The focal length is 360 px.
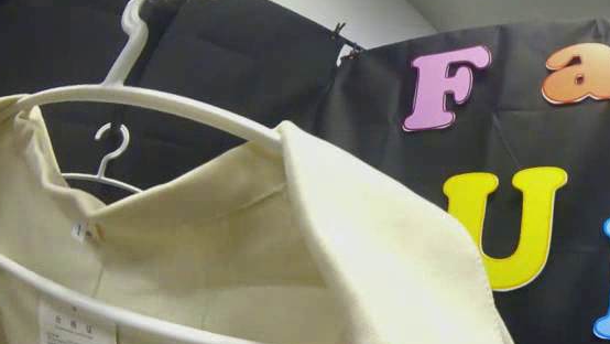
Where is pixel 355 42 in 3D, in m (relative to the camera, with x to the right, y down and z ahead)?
(0.172, -0.662, 1.495)

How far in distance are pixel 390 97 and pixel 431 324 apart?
3.603ft

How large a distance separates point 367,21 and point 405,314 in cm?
265.7

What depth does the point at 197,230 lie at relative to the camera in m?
0.207

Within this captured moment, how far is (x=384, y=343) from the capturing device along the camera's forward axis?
3.52 inches

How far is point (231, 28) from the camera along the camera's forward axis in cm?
120.4

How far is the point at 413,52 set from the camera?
1.143m

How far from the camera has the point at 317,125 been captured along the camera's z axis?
4.243 ft

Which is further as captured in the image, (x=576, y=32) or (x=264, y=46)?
(x=264, y=46)

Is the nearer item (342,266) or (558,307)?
(342,266)

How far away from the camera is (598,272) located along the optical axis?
452mm

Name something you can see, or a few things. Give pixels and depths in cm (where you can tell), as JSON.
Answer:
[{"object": "hanger", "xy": [176, 107]}, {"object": "shirt", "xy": [232, 304], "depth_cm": 18.8}]

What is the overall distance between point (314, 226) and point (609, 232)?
0.661 metres

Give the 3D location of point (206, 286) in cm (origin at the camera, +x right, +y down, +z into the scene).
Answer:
(-6.5, 7.2, 20.1)

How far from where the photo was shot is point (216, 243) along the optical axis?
0.204 m

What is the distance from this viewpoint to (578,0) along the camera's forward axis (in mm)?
1646

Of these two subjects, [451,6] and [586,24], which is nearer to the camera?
[586,24]

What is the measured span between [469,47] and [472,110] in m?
0.290
